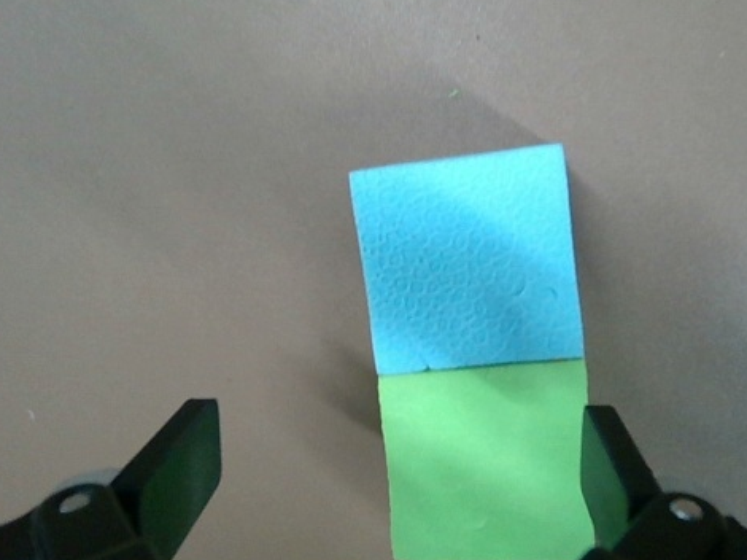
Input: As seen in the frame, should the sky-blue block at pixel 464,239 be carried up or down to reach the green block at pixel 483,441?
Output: down
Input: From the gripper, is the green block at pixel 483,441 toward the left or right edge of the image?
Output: right
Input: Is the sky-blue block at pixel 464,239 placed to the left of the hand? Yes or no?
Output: no
